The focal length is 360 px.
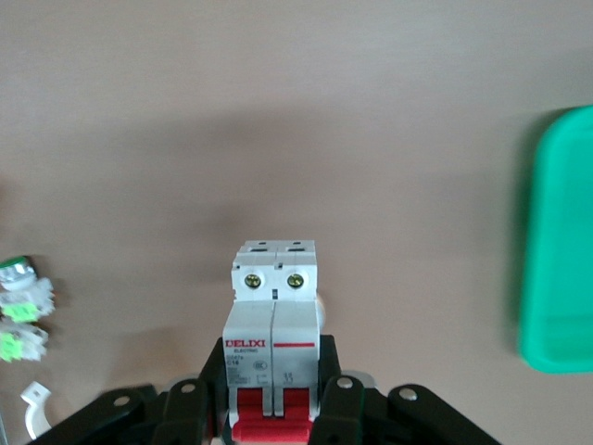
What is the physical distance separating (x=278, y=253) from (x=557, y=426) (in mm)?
474

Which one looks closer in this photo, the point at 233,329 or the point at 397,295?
the point at 233,329

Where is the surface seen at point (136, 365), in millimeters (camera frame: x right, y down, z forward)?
(-192, 168, 422)

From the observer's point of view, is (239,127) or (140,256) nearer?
(239,127)

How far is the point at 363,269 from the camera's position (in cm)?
36.7

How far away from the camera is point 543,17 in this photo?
0.926 feet

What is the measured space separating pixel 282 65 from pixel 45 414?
51.4cm

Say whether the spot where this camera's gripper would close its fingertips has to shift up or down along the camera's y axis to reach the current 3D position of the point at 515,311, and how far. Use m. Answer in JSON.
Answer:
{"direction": "down", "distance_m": 0.034}

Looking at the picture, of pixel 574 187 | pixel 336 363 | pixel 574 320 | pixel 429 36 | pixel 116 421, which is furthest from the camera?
pixel 574 320

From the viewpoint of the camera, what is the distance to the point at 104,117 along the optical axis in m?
0.322

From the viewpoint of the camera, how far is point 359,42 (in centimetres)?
29.4

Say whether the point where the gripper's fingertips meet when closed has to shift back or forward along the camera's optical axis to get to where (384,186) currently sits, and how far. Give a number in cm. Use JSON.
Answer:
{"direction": "forward", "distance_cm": 17.2}

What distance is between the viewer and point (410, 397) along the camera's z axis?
0.345 ft

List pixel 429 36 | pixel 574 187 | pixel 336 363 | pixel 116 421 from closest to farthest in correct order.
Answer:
pixel 116 421, pixel 336 363, pixel 429 36, pixel 574 187

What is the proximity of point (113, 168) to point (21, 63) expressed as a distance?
11.2cm

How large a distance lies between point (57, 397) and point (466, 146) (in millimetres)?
549

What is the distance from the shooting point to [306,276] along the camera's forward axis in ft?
0.504

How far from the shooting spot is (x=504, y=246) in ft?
1.153

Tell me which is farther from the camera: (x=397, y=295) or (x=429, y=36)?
(x=397, y=295)

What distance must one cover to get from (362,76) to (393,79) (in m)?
0.026

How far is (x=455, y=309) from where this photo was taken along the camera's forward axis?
379 mm

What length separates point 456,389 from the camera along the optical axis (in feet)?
1.367

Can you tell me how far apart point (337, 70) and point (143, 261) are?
26.8 centimetres

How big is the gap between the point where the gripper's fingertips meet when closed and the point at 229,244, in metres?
0.210

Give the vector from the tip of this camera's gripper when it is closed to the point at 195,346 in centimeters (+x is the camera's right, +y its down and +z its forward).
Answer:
(-10.7, 8.0, 24.5)

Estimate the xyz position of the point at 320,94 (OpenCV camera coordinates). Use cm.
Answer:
(1.9, -11.2, 30.9)

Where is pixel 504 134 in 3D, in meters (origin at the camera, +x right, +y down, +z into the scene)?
(0.182, -0.079, 0.315)
